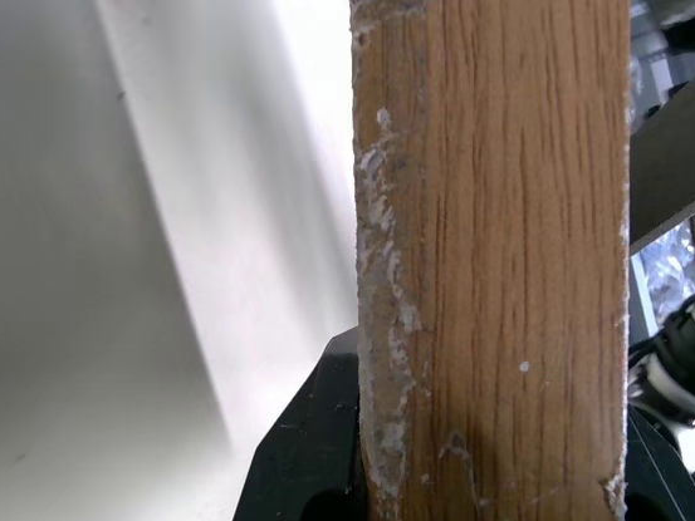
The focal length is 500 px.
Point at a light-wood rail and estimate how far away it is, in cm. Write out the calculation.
Pixel: (498, 315)
Edges: (358, 301), (626, 301)
Size in pixels = 626 - 358 = 268 px
Real size ~ 3.1 cm
Distance = focal length * real size / size in pixels = 500 * 3.1 / 268 = 5.8 cm
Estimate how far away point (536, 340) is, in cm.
5.7
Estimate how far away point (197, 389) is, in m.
0.14
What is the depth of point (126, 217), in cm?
12.8
